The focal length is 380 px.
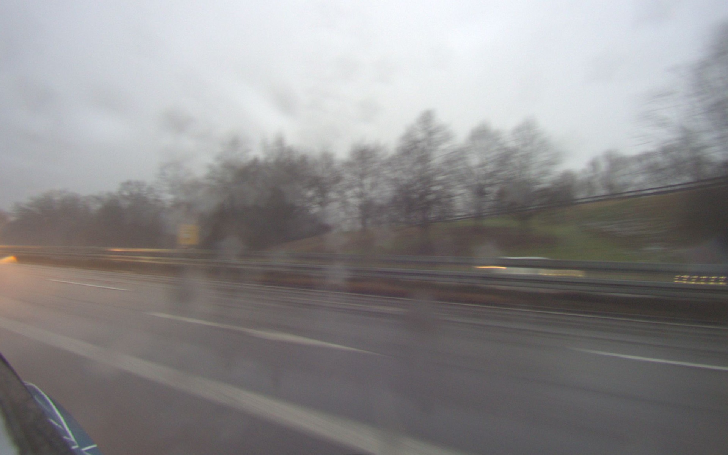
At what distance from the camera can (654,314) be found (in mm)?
8287

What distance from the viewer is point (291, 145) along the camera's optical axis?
2.92 meters

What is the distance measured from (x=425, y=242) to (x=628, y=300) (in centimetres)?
2853

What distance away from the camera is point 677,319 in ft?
25.9

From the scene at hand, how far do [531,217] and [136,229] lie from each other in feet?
215

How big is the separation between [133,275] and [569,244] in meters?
35.2

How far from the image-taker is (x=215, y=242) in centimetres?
5847

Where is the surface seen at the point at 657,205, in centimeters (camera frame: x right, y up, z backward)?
(2779, 185, -3518)

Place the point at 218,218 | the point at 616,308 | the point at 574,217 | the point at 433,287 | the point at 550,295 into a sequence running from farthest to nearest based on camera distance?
the point at 218,218, the point at 574,217, the point at 433,287, the point at 550,295, the point at 616,308

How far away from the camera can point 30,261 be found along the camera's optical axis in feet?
89.2

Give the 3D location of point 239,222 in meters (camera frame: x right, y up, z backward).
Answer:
(-15.93, 0.52, -50.46)

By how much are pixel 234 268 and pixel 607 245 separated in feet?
108

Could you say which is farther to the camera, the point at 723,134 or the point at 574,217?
the point at 574,217

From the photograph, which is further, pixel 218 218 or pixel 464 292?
pixel 218 218

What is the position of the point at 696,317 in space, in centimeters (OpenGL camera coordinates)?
(700, -183, -784)

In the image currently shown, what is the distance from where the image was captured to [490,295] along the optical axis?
10.6 meters

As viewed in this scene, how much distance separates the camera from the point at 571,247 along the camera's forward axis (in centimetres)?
3436

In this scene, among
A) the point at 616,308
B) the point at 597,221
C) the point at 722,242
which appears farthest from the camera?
the point at 597,221

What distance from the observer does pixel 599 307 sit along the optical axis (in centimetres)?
897

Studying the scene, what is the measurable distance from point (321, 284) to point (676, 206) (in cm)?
3595

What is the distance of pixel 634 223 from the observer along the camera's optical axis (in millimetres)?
34893

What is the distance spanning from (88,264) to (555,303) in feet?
92.1

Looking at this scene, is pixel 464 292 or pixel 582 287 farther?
pixel 464 292
